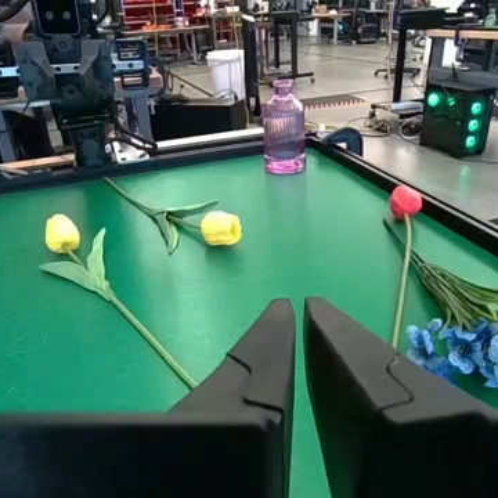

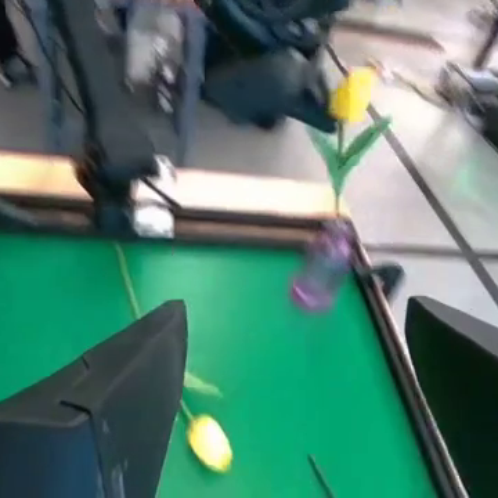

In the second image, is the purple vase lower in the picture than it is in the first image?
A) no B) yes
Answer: B) yes
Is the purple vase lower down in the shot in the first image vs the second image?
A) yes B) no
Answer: B) no
